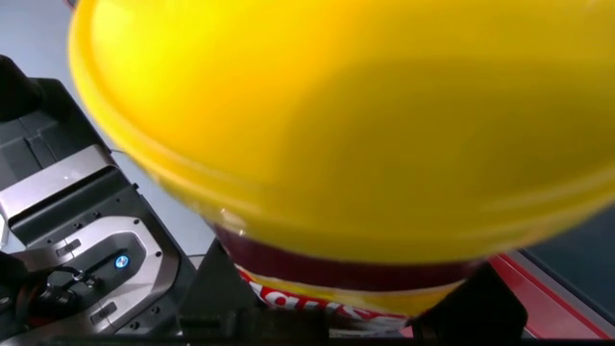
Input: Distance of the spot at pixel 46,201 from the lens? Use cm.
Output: The depth is 43.0 centimetres.
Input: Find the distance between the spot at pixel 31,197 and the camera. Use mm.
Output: The spot at pixel 31,197 sits about 426 millimetres away.
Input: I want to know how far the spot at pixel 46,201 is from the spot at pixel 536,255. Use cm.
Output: I'd say 55.2 centimetres.
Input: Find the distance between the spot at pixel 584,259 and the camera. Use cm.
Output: Around 20.4 centimetres.
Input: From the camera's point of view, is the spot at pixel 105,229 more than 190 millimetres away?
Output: Yes
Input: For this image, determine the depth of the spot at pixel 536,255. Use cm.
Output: 21.0 centimetres or so.
